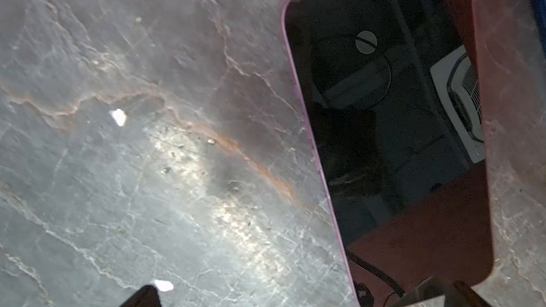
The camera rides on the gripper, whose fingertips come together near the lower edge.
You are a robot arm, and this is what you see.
What's the lateral misalignment of the phone at pixel (379, 26) relative to the jaws (centimeters)? Format: JSON Count right as positive. Answer: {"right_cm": 2.9}
Guess how far the phone at pixel (379, 26) is from the lens. In centimeters, please. Format: JSON Answer: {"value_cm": 10.9}
How far should the fingers shift up or down, in the wrist frame, to be in line with the phone at pixel (379, 26) (centimeters)? Format: JSON Count up as positive. Answer: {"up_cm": 7.2}
